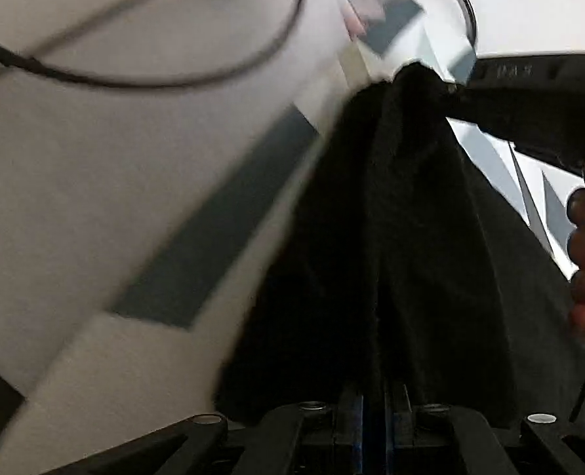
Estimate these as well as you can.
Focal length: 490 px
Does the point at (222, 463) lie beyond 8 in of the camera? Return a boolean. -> False
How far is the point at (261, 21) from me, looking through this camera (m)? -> 0.240
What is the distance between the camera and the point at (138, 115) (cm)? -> 16.5
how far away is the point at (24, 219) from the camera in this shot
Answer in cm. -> 12.5
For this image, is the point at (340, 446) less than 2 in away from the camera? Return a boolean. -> False
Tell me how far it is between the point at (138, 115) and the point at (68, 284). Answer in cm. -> 6.7
